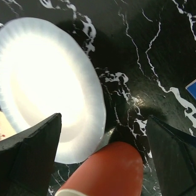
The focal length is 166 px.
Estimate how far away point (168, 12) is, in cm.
15.7
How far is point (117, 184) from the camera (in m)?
0.164
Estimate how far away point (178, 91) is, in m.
0.178
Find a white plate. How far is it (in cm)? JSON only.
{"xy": [43, 86], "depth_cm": 24.9}
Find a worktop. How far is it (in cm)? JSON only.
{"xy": [149, 43], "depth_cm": 17.5}
